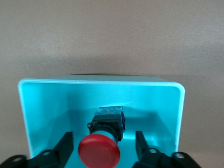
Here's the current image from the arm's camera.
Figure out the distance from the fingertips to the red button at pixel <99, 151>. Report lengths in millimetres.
52
